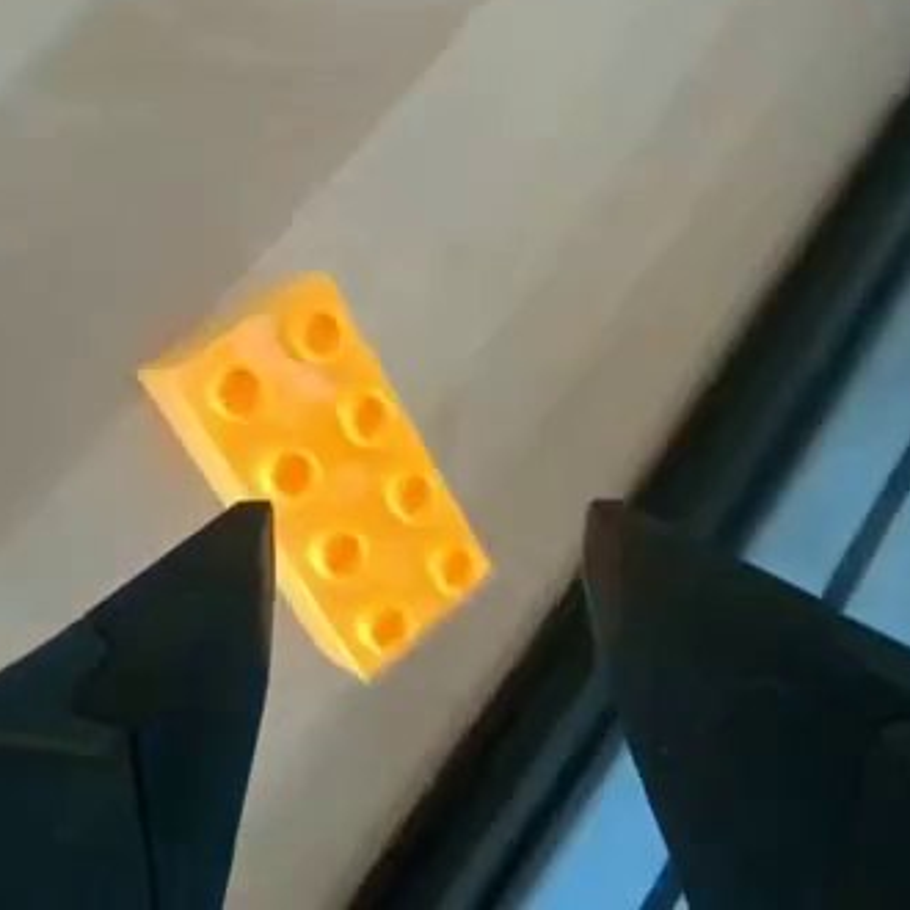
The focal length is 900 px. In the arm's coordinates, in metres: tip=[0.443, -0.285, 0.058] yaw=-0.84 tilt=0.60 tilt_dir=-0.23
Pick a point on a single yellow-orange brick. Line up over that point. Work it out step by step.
Single yellow-orange brick: pixel (315, 470)
Spot straight below the gripper: (220, 504)
Offset right in the image ≈ 0.009 m
Offset up in the image ≈ 0.008 m
Image right, in the arm's axes = (cos(yaw), sin(yaw)) = (cos(-0.84), sin(-0.84)) = (0.667, -0.745)
Image up, in the arm's axes = (-sin(yaw), cos(yaw)) = (0.745, 0.667)
Move = offset right × image right + offset up × image up = 0.009 × (0.667, -0.745) + 0.008 × (0.745, 0.667) = (0.012, -0.001) m
Goal = tip + move = (0.443, -0.285) + (0.012, -0.001) = (0.455, -0.286) m
Distance to move = √(0.012² + (-0.001)²) = 0.012 m
Lined up already (within 0.02 m)? 0.012 < 0.02, so yes
